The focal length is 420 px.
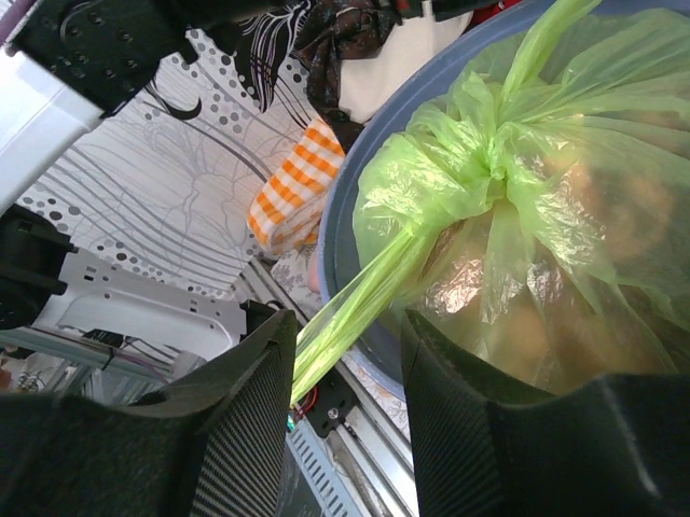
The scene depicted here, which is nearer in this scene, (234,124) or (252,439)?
(252,439)

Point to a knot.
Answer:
(490,177)

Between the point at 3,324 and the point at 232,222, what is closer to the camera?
the point at 3,324

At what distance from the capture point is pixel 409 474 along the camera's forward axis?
0.456 metres

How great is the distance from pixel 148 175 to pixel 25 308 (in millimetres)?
414

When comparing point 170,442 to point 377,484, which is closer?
point 170,442

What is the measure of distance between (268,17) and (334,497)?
72.2 cm

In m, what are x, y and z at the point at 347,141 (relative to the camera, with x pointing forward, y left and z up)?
(0.669, -0.002, 0.196)

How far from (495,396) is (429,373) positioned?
2.4 cm

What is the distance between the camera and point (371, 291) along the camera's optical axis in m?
0.206

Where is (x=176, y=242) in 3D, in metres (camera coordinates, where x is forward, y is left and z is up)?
(0.776, 0.316, 0.040)

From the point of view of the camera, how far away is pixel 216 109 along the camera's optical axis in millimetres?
709

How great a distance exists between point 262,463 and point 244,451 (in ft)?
0.060

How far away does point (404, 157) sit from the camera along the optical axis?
7.94 inches

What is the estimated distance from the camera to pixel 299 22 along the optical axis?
715 mm

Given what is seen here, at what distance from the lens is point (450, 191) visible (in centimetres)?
18.7

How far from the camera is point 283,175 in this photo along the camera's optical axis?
76.0 centimetres

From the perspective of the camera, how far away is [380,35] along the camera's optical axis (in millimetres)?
644
